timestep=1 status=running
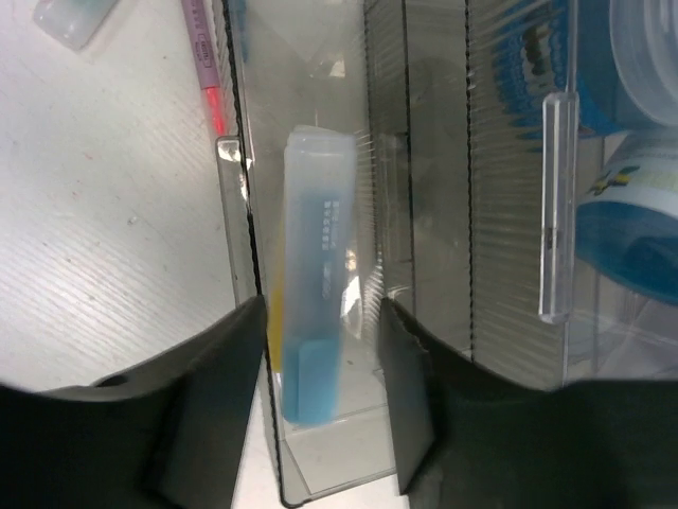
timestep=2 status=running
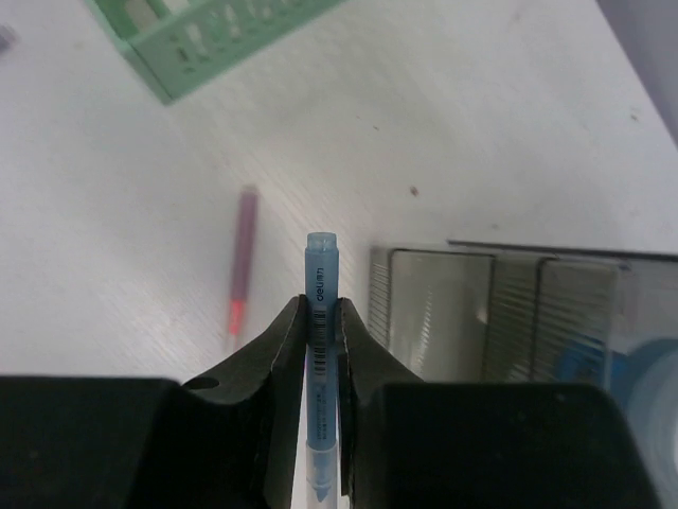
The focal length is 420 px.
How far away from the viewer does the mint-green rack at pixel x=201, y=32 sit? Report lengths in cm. 22.6 cm.
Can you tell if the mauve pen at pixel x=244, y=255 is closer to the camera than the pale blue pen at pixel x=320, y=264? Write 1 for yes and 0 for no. 0
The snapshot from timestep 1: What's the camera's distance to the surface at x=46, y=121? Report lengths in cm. 21.3 cm.
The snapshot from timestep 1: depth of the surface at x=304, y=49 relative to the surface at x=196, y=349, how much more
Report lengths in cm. 15.4 cm.
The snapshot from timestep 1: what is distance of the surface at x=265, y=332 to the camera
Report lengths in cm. 14.9 cm.
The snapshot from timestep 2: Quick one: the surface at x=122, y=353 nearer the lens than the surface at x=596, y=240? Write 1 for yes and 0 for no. 1
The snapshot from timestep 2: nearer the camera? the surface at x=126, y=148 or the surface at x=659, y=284 The surface at x=659, y=284.
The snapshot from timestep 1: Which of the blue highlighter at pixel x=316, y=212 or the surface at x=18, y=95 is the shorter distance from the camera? The blue highlighter at pixel x=316, y=212.
